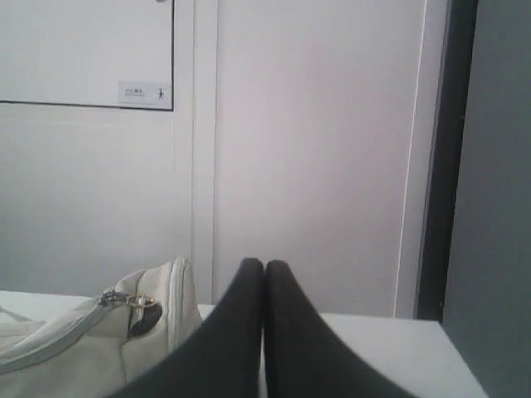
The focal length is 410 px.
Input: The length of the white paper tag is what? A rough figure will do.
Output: around 15 cm
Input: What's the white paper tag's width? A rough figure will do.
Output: around 7 cm
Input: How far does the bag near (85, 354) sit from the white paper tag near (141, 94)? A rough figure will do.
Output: around 88 cm
